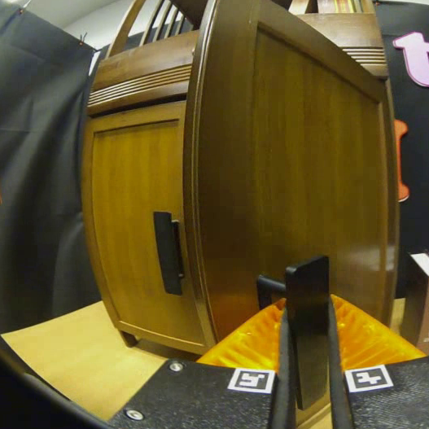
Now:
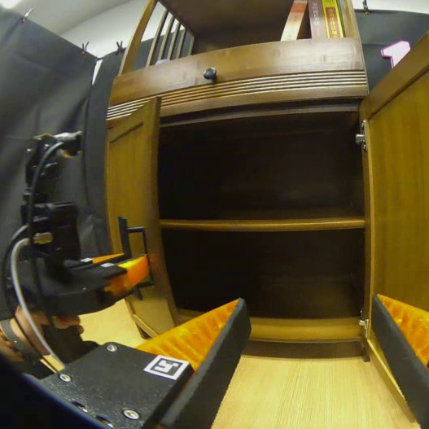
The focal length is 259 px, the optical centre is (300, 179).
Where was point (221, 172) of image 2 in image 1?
hidden
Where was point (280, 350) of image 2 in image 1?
hidden
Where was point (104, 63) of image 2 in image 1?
[101, 54]
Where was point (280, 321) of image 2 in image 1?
hidden
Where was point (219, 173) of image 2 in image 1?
hidden
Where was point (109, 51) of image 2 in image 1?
[108, 42]
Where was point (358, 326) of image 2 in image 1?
hidden
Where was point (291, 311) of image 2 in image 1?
hidden
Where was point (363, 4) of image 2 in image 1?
out of view
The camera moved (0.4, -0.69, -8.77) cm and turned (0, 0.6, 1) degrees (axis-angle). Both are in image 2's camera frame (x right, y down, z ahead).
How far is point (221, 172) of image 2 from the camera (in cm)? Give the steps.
Match in image 1: hidden, so can't triangulate
Depth by eye ≈ 84.3 cm
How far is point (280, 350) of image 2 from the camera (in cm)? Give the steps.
Match in image 1: hidden, so can't triangulate
Depth by eye ≈ 50.0 cm
